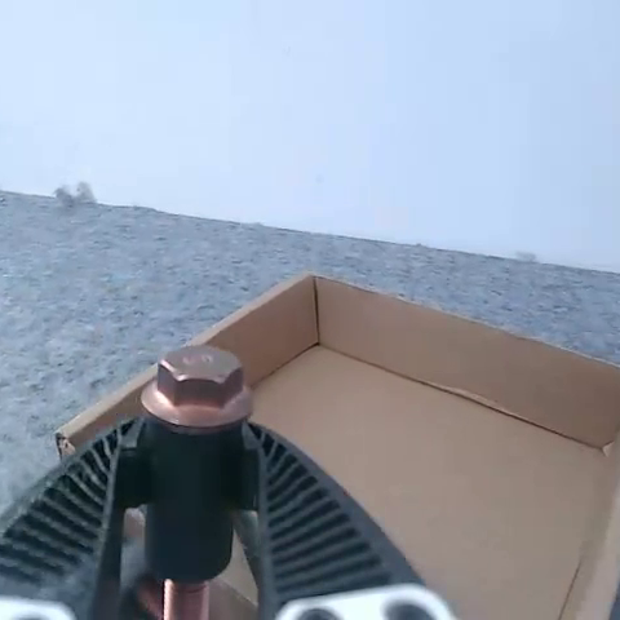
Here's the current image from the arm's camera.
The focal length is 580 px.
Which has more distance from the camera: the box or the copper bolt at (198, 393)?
the box

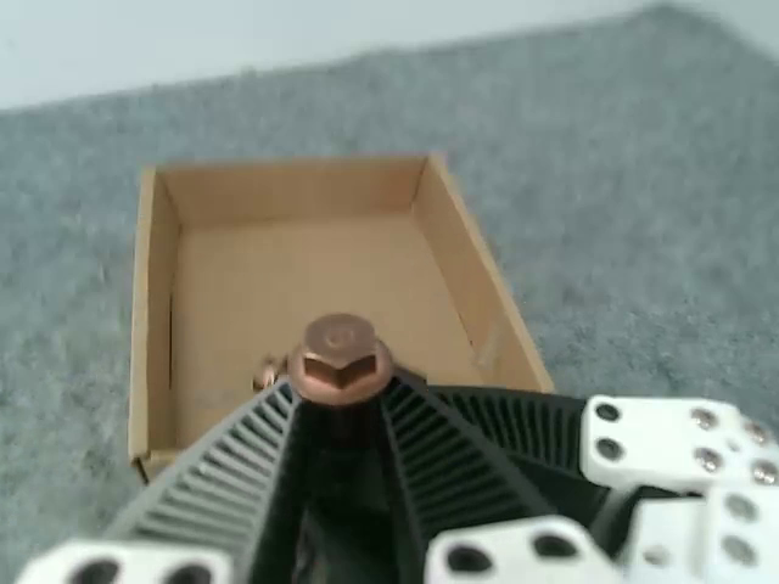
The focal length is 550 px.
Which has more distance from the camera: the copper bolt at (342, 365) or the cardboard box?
the cardboard box

